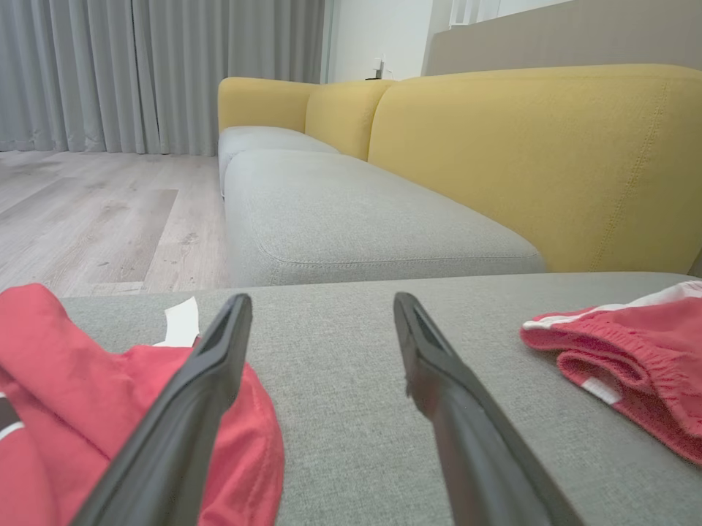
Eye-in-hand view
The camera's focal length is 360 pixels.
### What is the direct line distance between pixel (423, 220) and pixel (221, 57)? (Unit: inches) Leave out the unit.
122.8

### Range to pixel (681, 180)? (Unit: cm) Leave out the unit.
63.1

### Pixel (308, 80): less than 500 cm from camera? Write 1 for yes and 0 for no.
1

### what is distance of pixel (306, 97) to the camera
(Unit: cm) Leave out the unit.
252.4

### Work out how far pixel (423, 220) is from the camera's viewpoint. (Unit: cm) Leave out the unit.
68.5

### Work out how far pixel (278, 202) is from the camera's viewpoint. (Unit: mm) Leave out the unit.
714

